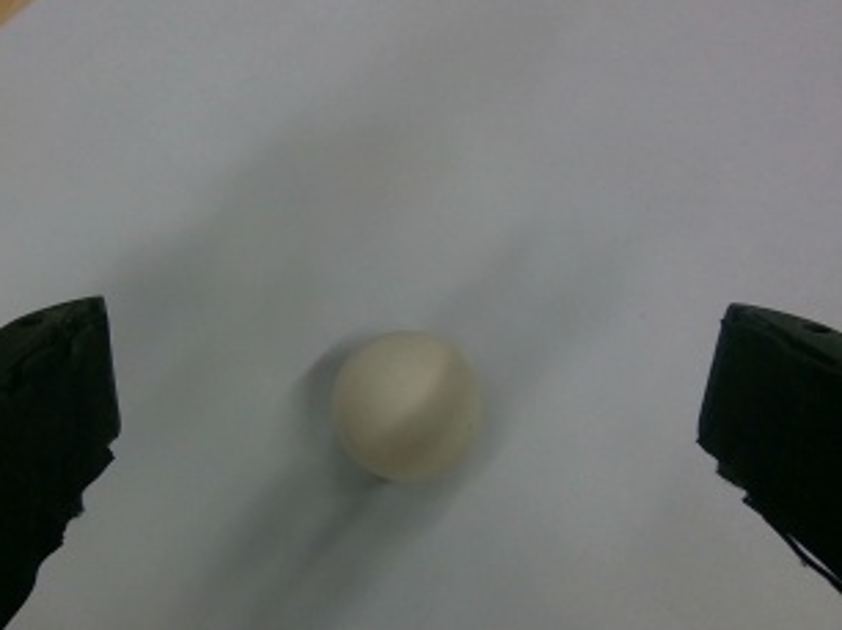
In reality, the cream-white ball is 3.8 cm wide.
